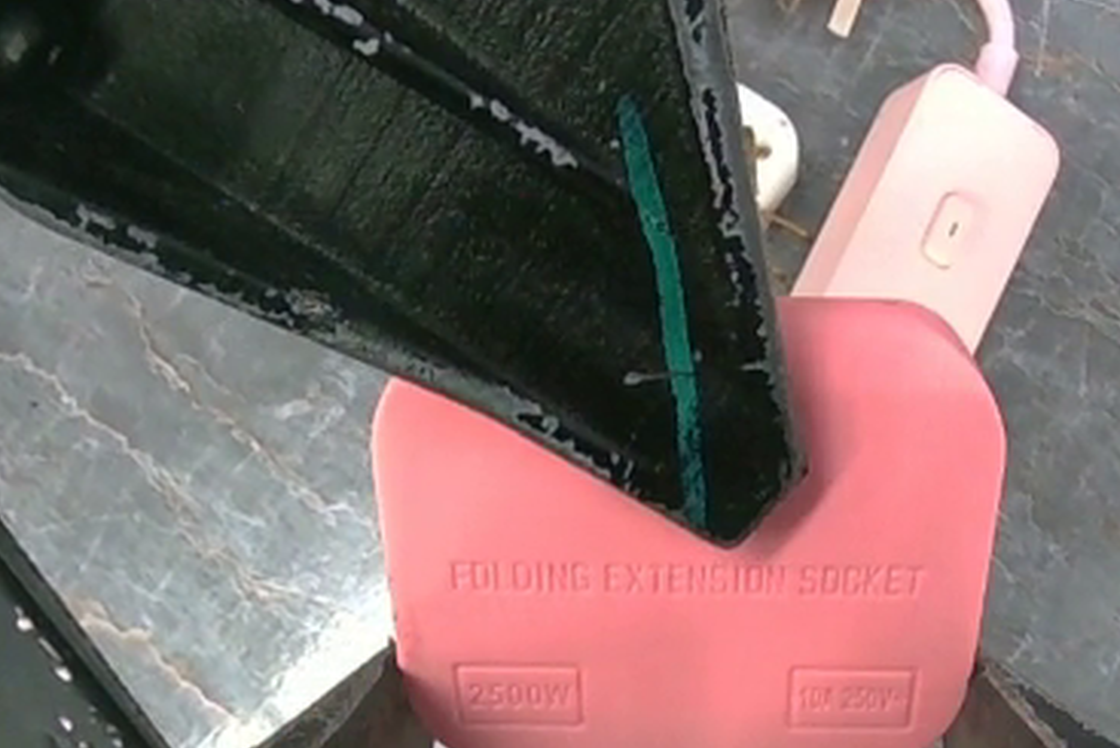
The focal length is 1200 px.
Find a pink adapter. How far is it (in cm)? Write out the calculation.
Location: (575, 636)
Edge pixels: (386, 540), (990, 540)
Apparent size = 990 − 386 = 604 px
Real size ≈ 6.3 cm
Depth = focal length × real size / apparent size = 1200 × 6.3 / 604 = 12.5 cm
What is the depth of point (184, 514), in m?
0.335
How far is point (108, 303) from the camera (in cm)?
34.5
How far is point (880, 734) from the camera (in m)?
0.135
